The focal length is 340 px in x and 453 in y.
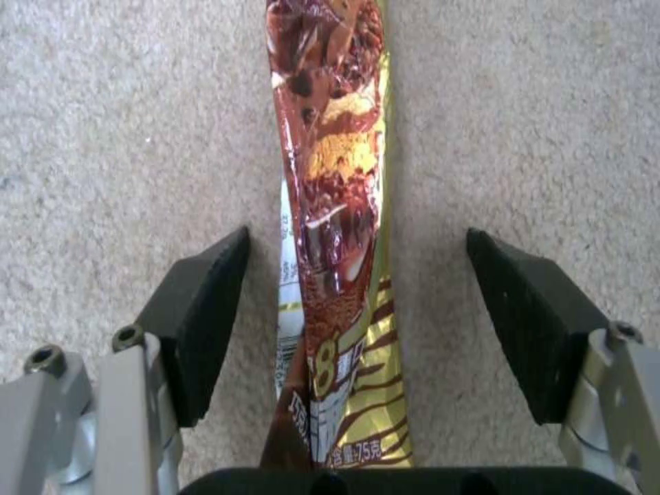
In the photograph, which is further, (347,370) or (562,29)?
(562,29)

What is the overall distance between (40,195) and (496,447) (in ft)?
0.615

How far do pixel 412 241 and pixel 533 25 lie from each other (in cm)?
9.2

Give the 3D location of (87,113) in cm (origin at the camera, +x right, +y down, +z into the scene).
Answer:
(-9.7, -4.0, 13.2)

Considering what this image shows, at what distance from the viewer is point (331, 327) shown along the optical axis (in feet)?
0.332

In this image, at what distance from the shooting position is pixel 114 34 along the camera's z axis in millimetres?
136

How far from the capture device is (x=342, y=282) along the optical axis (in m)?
0.102

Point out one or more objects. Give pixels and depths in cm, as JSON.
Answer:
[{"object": "long brown-and-gold striped snack wrapper", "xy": [337, 261], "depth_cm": 10.2}]

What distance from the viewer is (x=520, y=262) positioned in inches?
4.13

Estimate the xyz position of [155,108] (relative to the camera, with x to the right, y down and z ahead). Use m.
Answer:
(-0.070, -0.041, 0.133)

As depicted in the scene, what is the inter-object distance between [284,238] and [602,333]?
9.3 centimetres

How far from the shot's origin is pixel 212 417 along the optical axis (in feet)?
0.396

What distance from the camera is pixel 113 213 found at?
5.03 inches

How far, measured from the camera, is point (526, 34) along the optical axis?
5.67 inches

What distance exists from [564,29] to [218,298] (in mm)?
166

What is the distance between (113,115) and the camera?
0.132 metres

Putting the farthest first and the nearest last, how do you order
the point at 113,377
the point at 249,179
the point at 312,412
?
the point at 249,179 > the point at 312,412 > the point at 113,377

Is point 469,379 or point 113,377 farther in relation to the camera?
point 469,379
